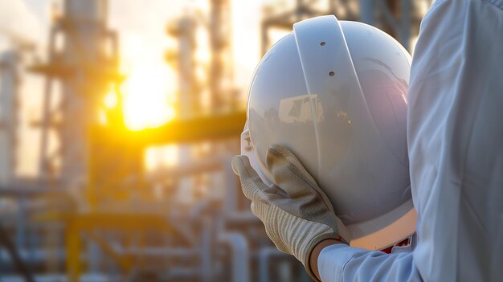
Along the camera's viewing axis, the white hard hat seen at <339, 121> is 35.8 in out.
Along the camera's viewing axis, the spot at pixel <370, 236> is 37.2 in out.
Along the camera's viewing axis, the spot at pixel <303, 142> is 36.5 in out.
